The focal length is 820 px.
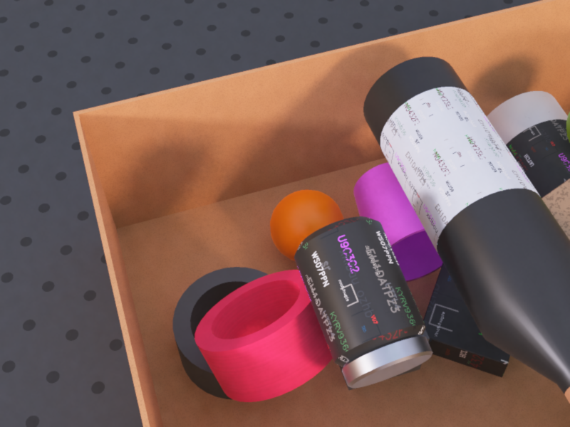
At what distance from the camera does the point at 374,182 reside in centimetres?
75.9

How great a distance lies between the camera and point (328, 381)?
718 millimetres

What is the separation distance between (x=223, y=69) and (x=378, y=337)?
504 mm

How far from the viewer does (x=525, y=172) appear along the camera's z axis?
0.763 m

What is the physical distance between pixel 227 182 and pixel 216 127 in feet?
0.275

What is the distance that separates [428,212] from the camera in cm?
62.6

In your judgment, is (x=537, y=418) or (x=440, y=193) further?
(x=537, y=418)

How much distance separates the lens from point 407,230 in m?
0.711

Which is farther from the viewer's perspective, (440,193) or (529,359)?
(440,193)

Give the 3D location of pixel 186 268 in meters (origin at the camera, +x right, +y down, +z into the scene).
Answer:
(-0.096, 0.053, 0.791)

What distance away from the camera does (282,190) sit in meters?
0.845

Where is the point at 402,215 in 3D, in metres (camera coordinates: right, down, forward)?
(0.104, 0.002, 0.723)

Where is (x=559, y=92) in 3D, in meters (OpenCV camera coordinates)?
(0.293, -0.130, 0.872)

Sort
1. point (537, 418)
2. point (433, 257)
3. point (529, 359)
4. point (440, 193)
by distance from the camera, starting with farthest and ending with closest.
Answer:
point (433, 257)
point (537, 418)
point (440, 193)
point (529, 359)

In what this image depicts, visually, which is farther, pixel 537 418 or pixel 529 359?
pixel 537 418

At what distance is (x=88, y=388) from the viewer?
2.372 feet

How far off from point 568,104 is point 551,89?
0.045 metres

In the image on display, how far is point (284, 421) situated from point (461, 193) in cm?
25.1

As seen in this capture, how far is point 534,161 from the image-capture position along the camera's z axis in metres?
0.759

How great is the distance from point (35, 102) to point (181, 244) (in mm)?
271

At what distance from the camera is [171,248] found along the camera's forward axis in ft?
2.642

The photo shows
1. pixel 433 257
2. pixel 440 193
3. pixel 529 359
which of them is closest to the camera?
pixel 529 359

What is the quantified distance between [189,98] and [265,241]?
6.77 inches
